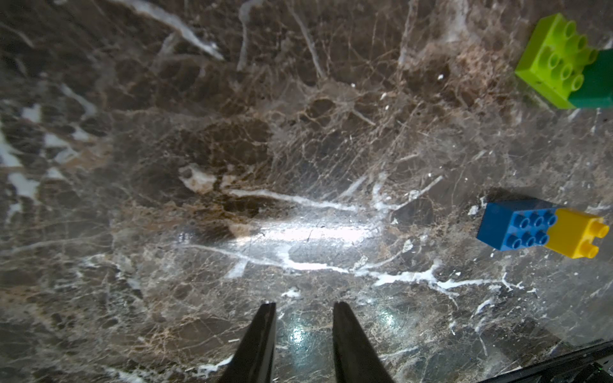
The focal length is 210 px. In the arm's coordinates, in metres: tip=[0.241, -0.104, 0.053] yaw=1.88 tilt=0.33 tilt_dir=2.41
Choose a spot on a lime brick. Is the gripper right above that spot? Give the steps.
Lime brick: pixel (550, 49)
Going straight down, the gripper lands at: (283, 254)
Offset right in the picture ≈ 0.173 m
Offset up in the picture ≈ 0.117 m
Picture right, in the arm's axes = (cos(yaw), sin(yaw)) = (cos(1.88), sin(1.88)) = (-0.304, 0.953)
Picture up, in the arm's axes = (-sin(yaw), cos(yaw)) = (-0.953, -0.304)
Move = offset right × picture right + offset up × picture up = 0.173 × (-0.304, 0.953) + 0.117 × (-0.953, -0.304) = (-0.164, 0.129) m
Target = tip + move = (0.241, -0.104) + (-0.164, 0.129) = (0.077, 0.025) m
Length of the move = √((-0.164)² + 0.129²) = 0.209 m
Lined up (within 0.02 m)? 0.209 ≥ 0.02, so no
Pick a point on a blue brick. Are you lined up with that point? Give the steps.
Blue brick: pixel (516, 222)
Going straight down, the gripper lands at: (283, 254)
Offset right in the picture ≈ 0.174 m
Offset up in the picture ≈ 0.008 m
Picture right, in the arm's axes = (cos(yaw), sin(yaw)) = (cos(1.88), sin(1.88)) = (-0.304, 0.953)
Picture up, in the arm's axes = (-sin(yaw), cos(yaw)) = (-0.953, -0.304)
Move = offset right × picture right + offset up × picture up = 0.174 × (-0.304, 0.953) + 0.008 × (-0.953, -0.304) = (-0.061, 0.163) m
Target = tip + move = (0.241, -0.104) + (-0.061, 0.163) = (0.180, 0.059) m
Length of the move = √((-0.061)² + 0.163²) = 0.174 m
Lined up (within 0.02 m)? 0.174 ≥ 0.02, so no
